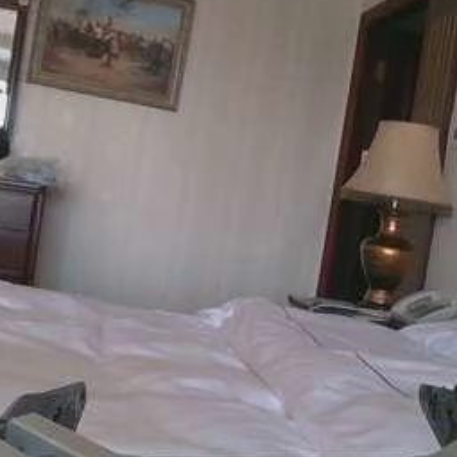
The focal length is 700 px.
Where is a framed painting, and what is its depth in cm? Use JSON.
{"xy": [113, 38], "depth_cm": 376.7}
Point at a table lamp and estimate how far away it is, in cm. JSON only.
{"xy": [396, 176], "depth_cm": 260.9}
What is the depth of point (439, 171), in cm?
266.4
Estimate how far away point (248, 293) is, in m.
4.029
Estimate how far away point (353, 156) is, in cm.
398.0
